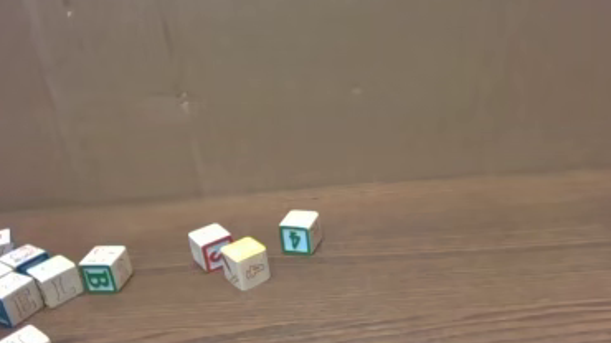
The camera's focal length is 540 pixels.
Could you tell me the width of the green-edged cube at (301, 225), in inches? 1.5 inches.
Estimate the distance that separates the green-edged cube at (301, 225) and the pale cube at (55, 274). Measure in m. 0.212 metres.
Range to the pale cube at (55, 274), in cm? 44.8 centimetres.
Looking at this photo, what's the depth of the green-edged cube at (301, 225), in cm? 49.0 centimetres.
